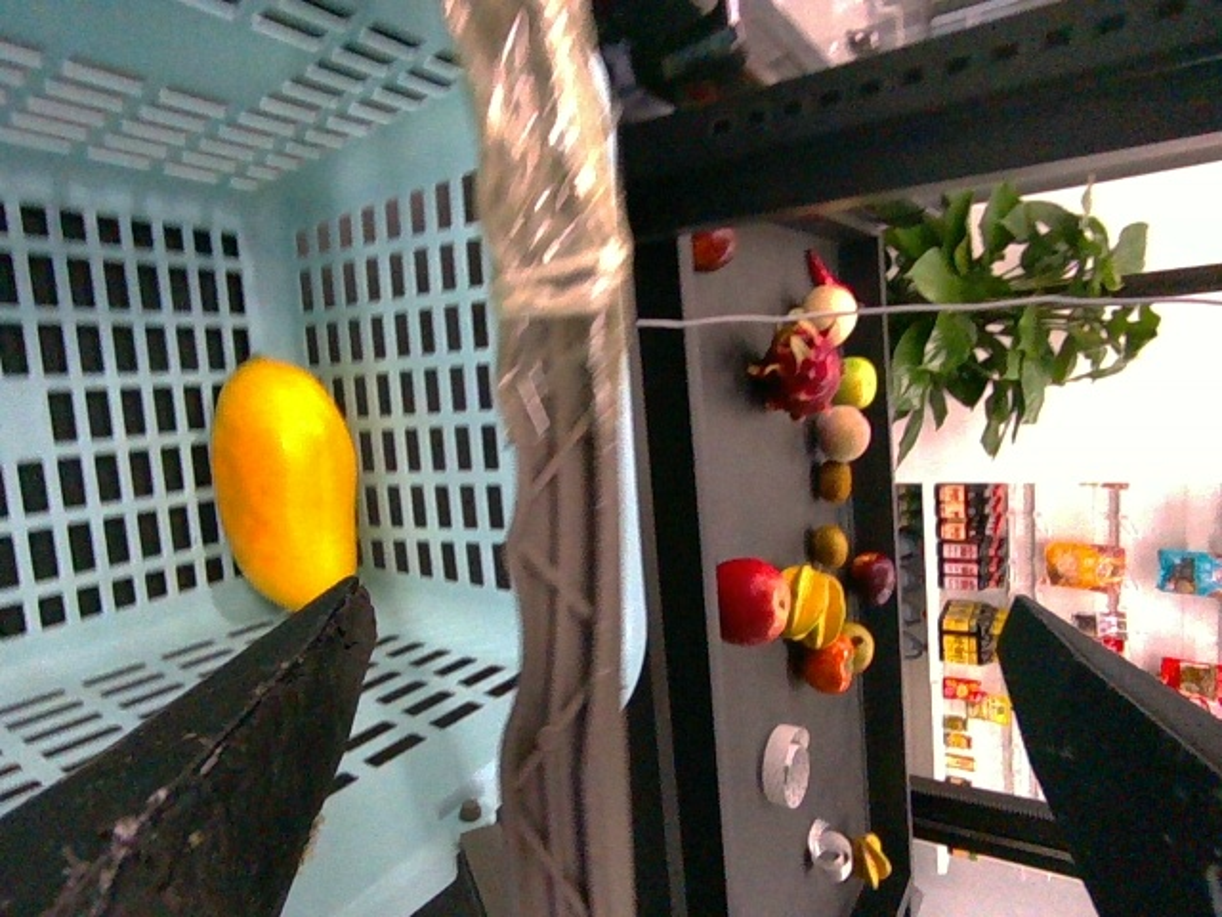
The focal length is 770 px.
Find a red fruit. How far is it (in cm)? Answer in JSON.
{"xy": [753, 591], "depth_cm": 82.2}
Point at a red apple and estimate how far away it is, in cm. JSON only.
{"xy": [715, 247], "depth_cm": 76.7}
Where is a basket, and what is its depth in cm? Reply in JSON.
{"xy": [239, 176], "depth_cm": 34.7}
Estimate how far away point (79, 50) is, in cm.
23.7
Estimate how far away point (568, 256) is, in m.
0.084
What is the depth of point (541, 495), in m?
0.088
